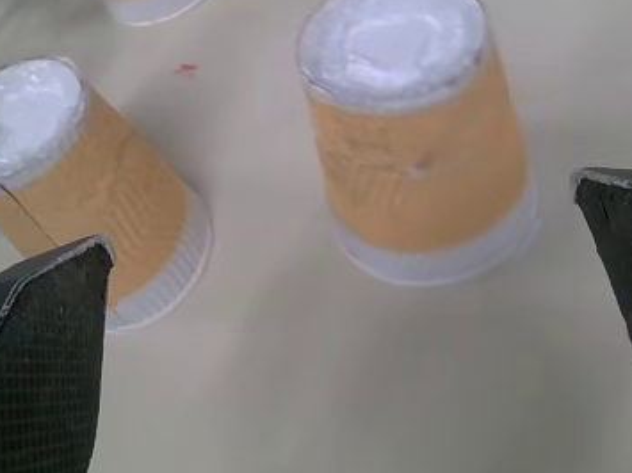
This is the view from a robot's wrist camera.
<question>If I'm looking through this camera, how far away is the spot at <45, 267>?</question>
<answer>I'd say 0.08 meters.</answer>
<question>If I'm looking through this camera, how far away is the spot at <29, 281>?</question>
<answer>I'd say 0.08 meters.</answer>
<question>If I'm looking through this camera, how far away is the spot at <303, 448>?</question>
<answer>I'd say 0.22 meters.</answer>
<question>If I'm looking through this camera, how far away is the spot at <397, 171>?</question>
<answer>I'd say 0.19 meters.</answer>
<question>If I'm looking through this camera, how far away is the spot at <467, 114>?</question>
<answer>I'd say 0.19 meters.</answer>
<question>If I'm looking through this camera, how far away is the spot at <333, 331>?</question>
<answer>I'd say 0.24 meters.</answer>
